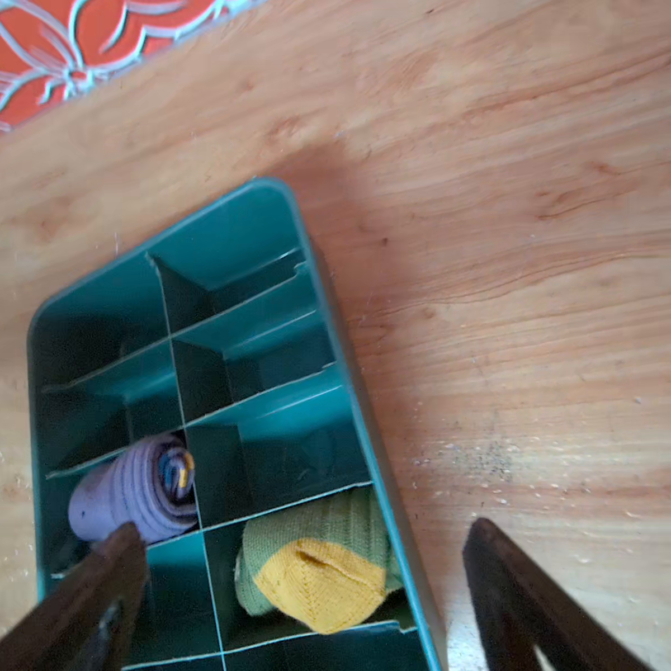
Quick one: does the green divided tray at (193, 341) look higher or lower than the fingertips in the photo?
higher

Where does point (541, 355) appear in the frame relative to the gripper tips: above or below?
above

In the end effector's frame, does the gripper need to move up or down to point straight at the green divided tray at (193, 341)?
down

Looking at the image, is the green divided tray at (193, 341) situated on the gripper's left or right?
left

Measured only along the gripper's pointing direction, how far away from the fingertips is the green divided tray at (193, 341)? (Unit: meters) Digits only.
0.187

